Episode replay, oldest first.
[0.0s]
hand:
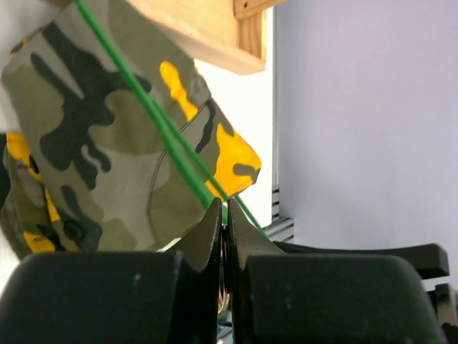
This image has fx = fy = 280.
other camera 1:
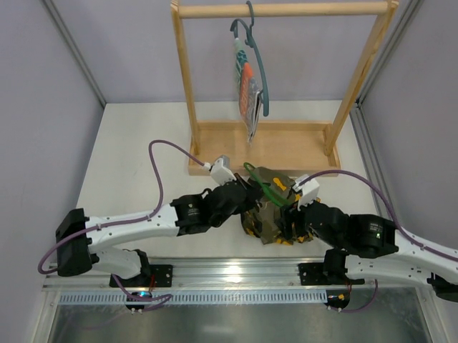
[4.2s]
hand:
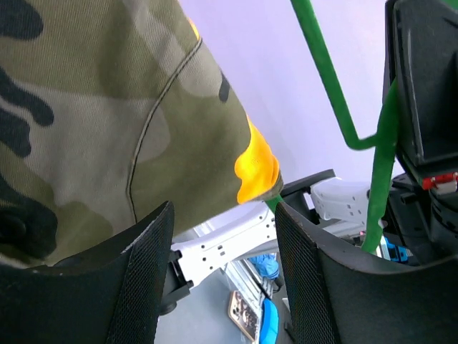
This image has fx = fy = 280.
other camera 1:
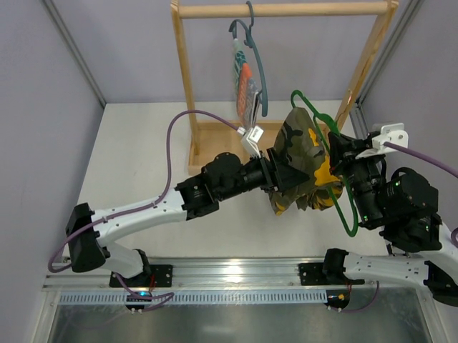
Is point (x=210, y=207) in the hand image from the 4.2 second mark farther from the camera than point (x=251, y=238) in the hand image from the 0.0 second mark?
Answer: Yep
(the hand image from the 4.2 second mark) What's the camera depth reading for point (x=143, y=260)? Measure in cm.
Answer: 9.3 centimeters
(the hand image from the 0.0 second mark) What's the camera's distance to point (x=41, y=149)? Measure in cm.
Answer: 23.0 centimeters
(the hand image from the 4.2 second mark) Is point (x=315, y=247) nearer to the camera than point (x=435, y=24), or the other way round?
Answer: Point (x=315, y=247)
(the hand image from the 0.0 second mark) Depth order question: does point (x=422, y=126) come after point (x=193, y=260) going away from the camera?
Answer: Yep
